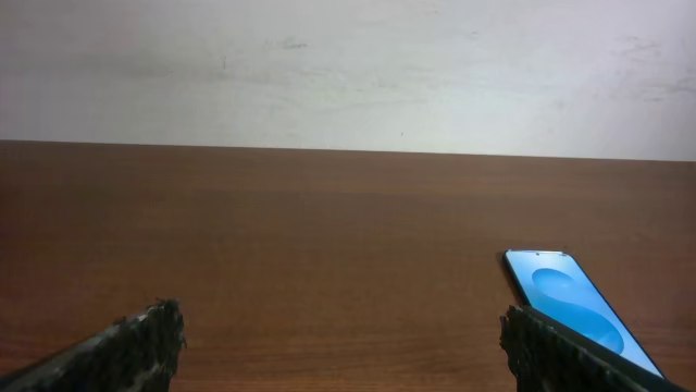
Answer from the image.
To be level with the phone located at (559,292), the gripper must still advance 193 millimeters.
Aligning the TCP with the phone located at (559,292) requires a shift to the right.
